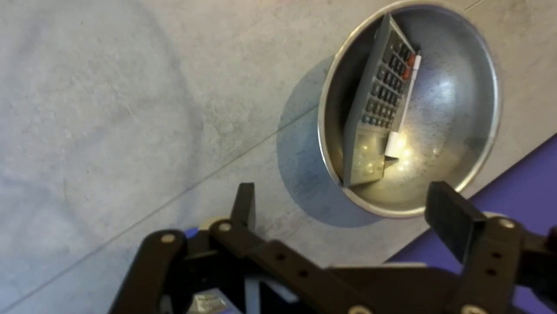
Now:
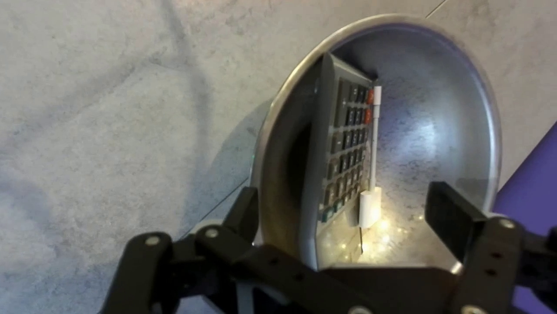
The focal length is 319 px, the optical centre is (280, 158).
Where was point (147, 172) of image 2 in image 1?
[258, 86]
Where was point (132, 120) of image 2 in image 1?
[255, 50]
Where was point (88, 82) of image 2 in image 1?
[236, 22]
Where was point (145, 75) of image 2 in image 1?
[267, 23]
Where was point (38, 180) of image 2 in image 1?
[199, 77]
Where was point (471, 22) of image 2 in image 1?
[508, 16]
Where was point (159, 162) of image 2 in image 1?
[265, 81]
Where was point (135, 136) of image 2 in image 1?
[254, 61]
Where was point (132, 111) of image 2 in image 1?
[256, 45]
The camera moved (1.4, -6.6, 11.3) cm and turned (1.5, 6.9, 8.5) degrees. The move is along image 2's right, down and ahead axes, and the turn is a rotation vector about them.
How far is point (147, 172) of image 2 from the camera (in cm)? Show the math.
In image 1: (258, 86)
Lens distortion: small
Corrected for the turn = (258, 86) rotated by (-1.5, -6.9, -8.5) degrees = (209, 100)
Parallax in y = 100 - 172 = -72 px
Pixels from centre = 100 - 158 = -58 px
Depth = (focal length · move down - pixels from centre · move ahead) / parallax = (319 · (-6.6) - (-58) · 11.3) / (-72) = (-2105.4 - (-655.4)) / (-72) = -1450 / (-72) = 20.1 cm
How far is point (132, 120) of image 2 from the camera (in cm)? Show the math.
In image 1: (255, 50)
Lens distortion: small
Corrected for the turn = (255, 50) rotated by (-1.5, -6.9, -8.5) degrees = (201, 65)
Parallax in x = 201 - 132 = 69 px
Pixels from centre = 201 - 280 = -79 px
Depth = (focal length · move right - pixels from centre · move ahead) / parallax = (319 · 1.4 - (-79) · 11.3) / 69 = (446.6 - (-892.7)) / 69 = 1339.3 / 69 = 19.4 cm
